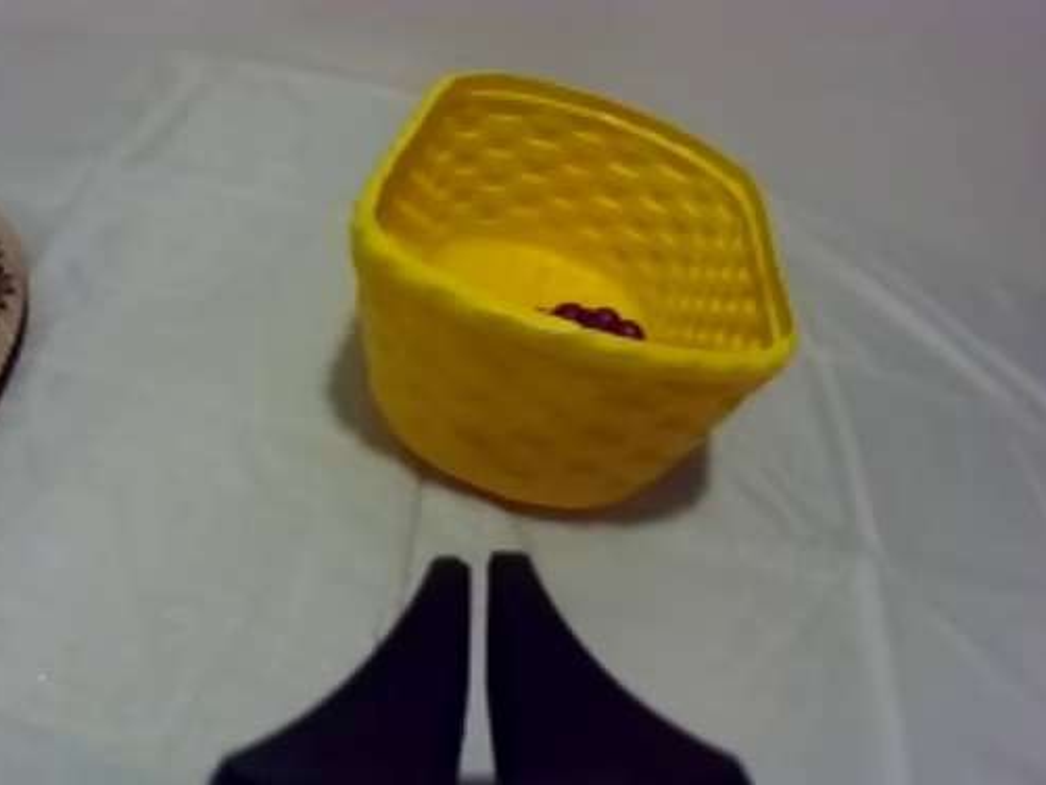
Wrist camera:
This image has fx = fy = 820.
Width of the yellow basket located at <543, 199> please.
16 centimetres.
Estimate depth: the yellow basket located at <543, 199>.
46 centimetres.
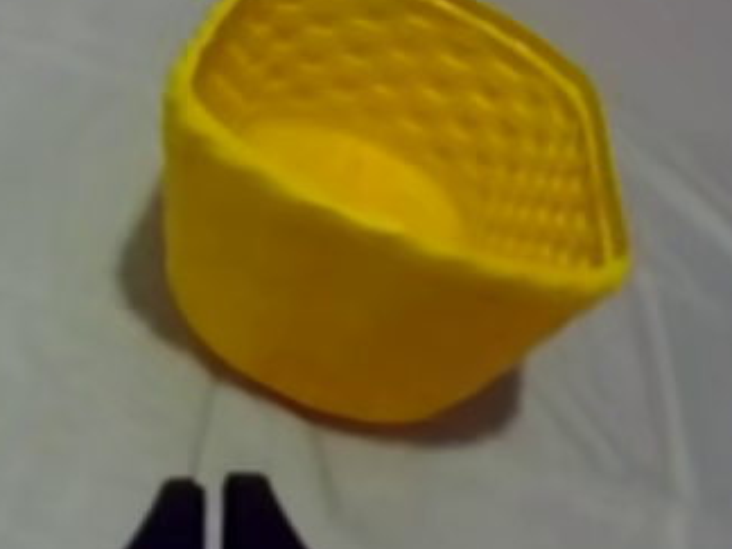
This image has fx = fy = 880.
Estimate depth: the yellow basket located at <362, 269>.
28 centimetres.
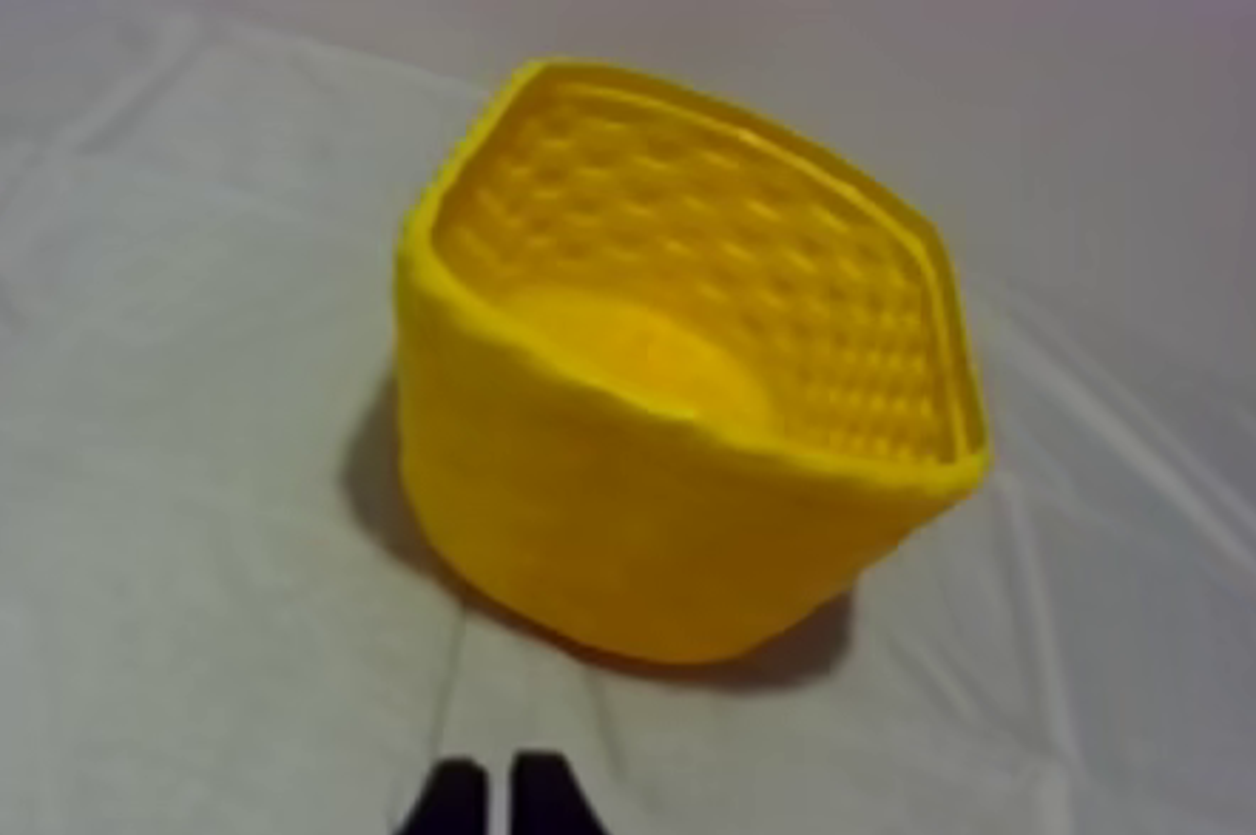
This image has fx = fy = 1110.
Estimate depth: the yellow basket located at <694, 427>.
26 centimetres.
